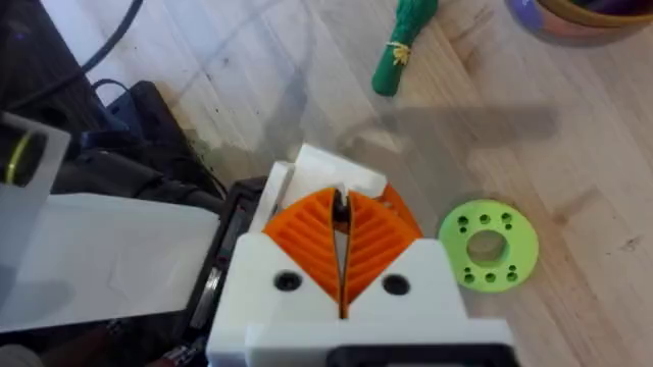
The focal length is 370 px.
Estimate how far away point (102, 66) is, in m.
0.43
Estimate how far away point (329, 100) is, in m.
0.38
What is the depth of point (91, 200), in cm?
15.8
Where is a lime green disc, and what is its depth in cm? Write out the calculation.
Position in the image: (484, 218)
Opposite edges: (472, 201), (510, 288)
Apparent size = sqrt((510 - 472)^2 + (288 - 201)^2) = 95 px
Real size ≈ 9.1 cm
Depth = focal length * real size / apparent size = 370 * 9.1 / 95 = 35.4 cm
